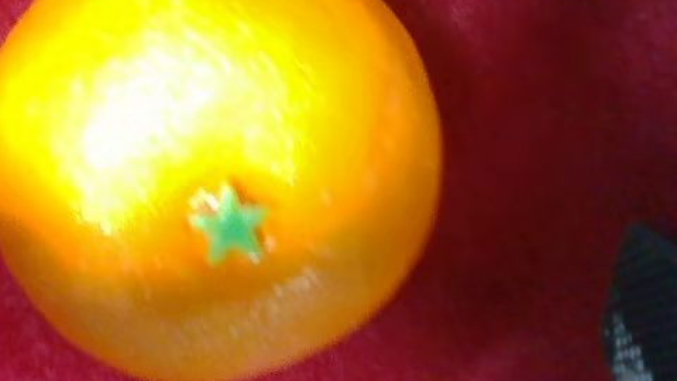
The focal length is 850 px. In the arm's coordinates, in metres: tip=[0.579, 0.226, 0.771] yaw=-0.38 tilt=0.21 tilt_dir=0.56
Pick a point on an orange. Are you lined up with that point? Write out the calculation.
Orange: pixel (205, 123)
Where the gripper would land: (257, 287)
Offset right in the picture ≈ -0.007 m
Offset up in the picture ≈ 0.026 m
Picture right, in the arm's axes = (cos(yaw), sin(yaw)) = (cos(-0.38), sin(-0.38)) = (0.929, -0.371)
Picture up, in the arm's axes = (-sin(yaw), cos(yaw)) = (0.371, 0.929)
Move = offset right × picture right + offset up × picture up = -0.007 × (0.929, -0.371) + 0.026 × (0.371, 0.929) = (0.003, 0.027) m
New position = tip + move = (0.579, 0.226) + (0.003, 0.027) = (0.582, 0.253) m
Distance to move = √(0.003² + 0.027²) = 0.027 m
Lined up (within 0.02 m)? 0.027 ≥ 0.02, so no
